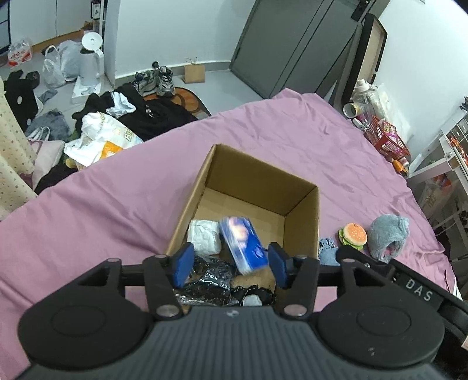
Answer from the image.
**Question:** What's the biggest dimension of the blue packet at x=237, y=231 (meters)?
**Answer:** 0.072

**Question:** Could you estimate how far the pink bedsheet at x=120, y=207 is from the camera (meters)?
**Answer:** 0.272

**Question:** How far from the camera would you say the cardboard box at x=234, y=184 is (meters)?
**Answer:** 0.319

